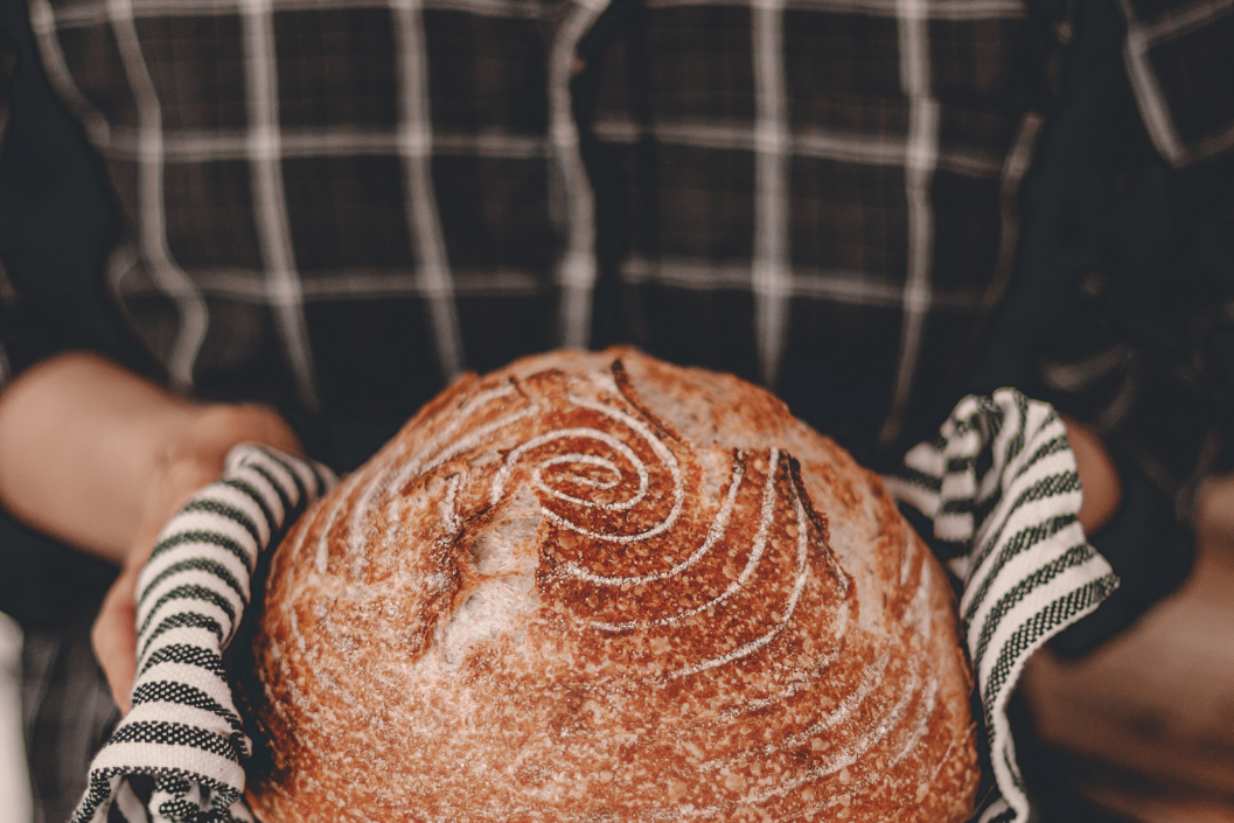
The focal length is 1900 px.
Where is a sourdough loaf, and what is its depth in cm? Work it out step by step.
Pixel: (613, 667)
Endpoints: (263, 634), (969, 701)
Span in pixels = sqrt((969 - 263)**2 + (701 - 634)**2) = 709 px
Physical span ~ 21.1 cm
Distance from the camera = focal length * physical span / span in pixels = 1900 * 21.1 / 709 = 56.5 cm
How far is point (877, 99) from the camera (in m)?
0.73
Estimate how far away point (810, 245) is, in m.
0.74
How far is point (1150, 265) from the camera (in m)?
0.80
